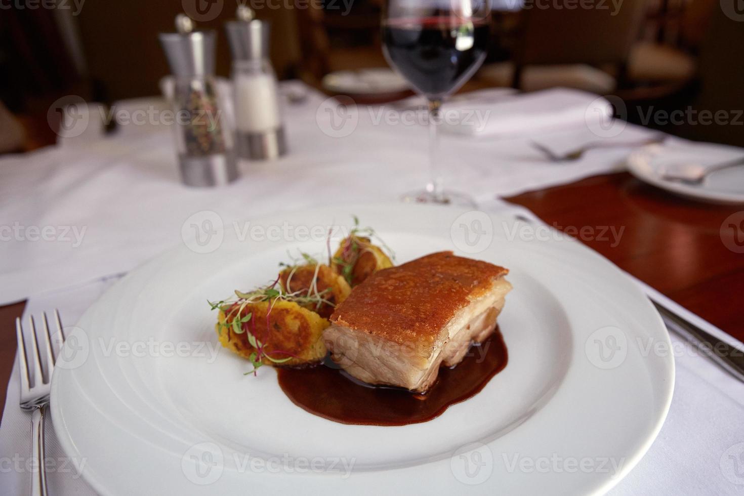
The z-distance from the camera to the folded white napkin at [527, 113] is 30.4 inches.
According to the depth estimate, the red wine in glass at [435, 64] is 22.8 inches from the camera.
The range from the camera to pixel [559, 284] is 17.5 inches.
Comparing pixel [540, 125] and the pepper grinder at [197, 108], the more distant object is pixel [540, 125].
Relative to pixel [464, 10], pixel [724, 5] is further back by 18.9 inches.
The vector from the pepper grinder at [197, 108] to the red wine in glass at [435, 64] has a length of 9.2 inches.
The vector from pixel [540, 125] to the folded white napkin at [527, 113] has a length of 0.8 inches.
